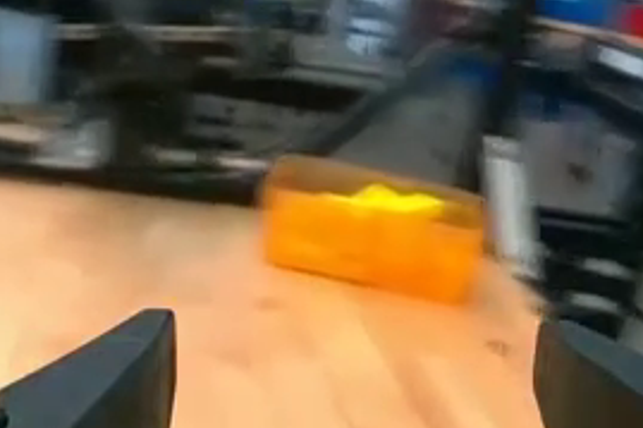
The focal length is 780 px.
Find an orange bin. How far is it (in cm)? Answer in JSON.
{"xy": [378, 230], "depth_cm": 63.0}
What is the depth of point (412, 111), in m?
0.90
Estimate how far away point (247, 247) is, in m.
0.65
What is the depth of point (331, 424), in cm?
42.7
